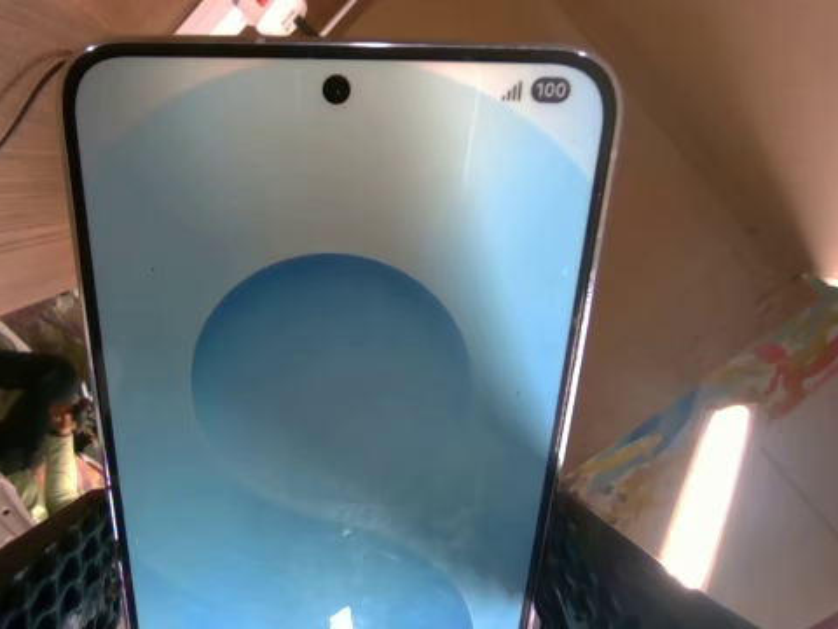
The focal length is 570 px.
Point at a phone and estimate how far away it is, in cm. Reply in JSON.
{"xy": [337, 193], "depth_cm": 7.3}
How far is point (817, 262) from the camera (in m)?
0.775
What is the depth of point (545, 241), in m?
0.074
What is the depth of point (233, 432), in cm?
8.4
